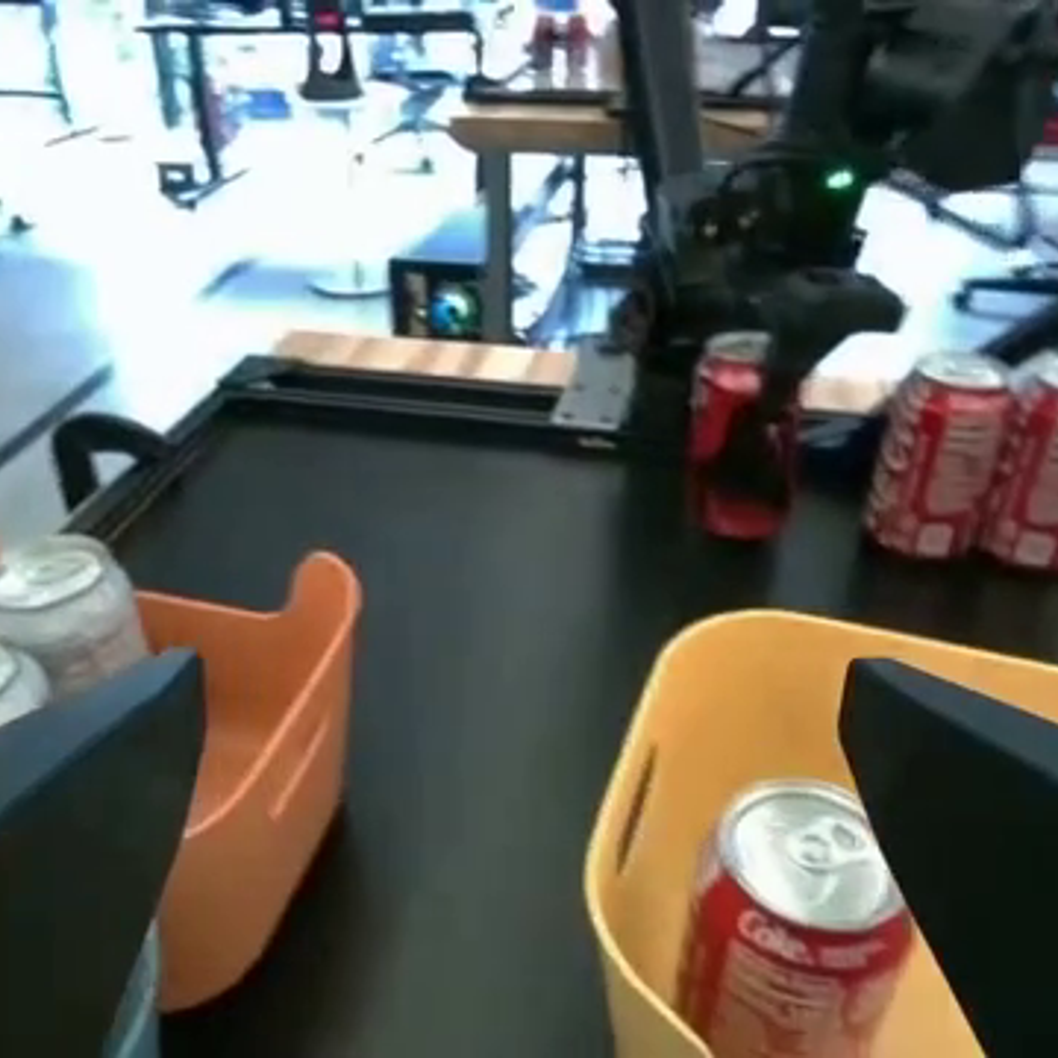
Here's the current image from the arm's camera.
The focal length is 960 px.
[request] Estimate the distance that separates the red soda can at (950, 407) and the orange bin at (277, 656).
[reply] It's about 0.416m.
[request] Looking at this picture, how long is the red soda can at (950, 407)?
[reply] My estimate is 0.130m.
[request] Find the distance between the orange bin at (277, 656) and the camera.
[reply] Roughly 0.489m.
